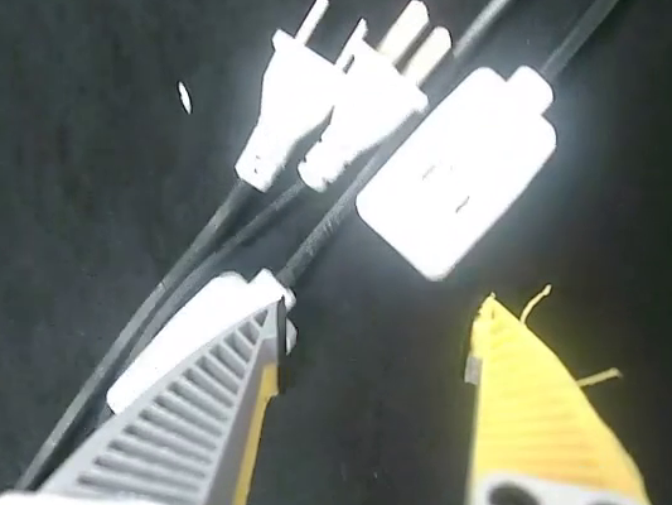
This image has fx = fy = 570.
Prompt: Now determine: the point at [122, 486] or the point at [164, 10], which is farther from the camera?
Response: the point at [164, 10]

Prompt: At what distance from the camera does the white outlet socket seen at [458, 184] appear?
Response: 13.5 cm

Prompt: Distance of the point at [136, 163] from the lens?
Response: 16.5 cm

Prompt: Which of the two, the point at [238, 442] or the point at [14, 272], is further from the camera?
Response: the point at [14, 272]

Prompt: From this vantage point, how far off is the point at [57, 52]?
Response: 16.4 cm

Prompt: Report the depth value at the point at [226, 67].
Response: 15.9 cm

